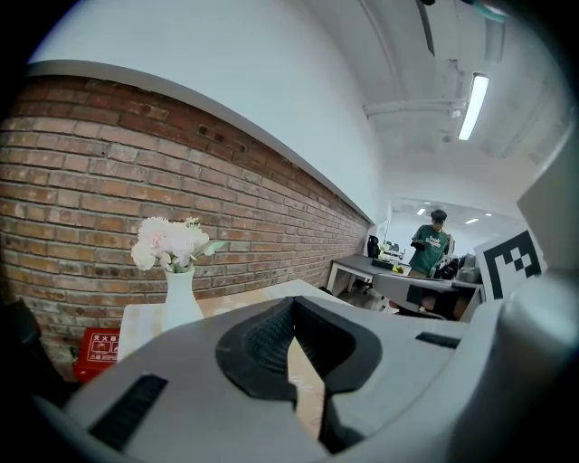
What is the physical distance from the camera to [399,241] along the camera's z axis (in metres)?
5.419

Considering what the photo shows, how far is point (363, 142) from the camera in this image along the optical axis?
4.741ft

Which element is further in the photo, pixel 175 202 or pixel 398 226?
pixel 398 226

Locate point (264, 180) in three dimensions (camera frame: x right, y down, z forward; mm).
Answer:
(-145, -271, 706)

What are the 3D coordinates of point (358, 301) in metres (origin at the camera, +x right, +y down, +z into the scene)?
(1.190, 1.262, 2.137)

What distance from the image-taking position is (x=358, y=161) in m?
1.369

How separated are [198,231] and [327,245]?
1320 mm

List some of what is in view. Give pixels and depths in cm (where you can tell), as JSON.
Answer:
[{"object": "green shirt", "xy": [432, 249]}, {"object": "vase", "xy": [179, 298], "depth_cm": 20.7}]

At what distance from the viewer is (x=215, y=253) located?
1.892ft

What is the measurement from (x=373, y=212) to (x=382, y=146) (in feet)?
5.537

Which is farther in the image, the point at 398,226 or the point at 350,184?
the point at 398,226

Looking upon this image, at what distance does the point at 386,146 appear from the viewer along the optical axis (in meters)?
2.466

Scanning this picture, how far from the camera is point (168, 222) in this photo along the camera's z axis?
0.195 m

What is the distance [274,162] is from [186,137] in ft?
1.498

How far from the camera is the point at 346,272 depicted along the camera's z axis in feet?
7.207

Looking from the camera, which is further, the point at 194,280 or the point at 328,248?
the point at 328,248

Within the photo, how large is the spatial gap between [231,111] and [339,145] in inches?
35.33

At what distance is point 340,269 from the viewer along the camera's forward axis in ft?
6.142
